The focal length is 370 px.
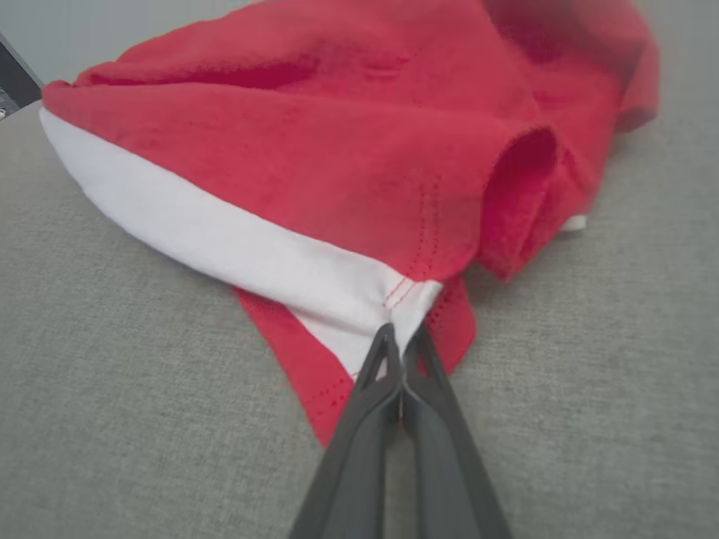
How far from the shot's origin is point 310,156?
0.13m

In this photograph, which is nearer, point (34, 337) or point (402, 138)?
point (402, 138)

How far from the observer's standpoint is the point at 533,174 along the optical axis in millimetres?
91

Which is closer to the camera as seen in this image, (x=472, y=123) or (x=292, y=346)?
(x=472, y=123)

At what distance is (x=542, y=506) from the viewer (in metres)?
0.07

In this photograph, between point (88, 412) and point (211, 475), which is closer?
point (211, 475)

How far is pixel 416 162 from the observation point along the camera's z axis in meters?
0.10

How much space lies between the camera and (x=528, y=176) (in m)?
0.09

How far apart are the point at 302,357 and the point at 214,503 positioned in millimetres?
44

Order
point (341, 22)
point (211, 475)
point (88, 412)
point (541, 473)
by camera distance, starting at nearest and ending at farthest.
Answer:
1. point (541, 473)
2. point (211, 475)
3. point (88, 412)
4. point (341, 22)

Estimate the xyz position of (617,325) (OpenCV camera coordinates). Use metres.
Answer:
(0.067, 0.014, 0.088)

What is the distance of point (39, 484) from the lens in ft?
0.39

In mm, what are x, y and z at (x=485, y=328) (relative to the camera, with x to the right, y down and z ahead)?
(35, 16, 98)

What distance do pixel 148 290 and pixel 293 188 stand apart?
73 mm

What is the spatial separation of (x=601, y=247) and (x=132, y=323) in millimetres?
163

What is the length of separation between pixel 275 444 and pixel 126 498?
1.90 inches

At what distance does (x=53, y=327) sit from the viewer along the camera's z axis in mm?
158

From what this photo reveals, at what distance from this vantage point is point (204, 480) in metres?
0.10

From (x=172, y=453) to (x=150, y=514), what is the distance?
16 millimetres

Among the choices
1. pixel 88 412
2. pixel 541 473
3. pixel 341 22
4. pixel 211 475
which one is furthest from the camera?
pixel 341 22

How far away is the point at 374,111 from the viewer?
120 millimetres

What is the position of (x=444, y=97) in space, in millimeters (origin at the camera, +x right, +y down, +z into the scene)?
(28, -57, 126)

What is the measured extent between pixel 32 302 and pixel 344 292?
15.5cm
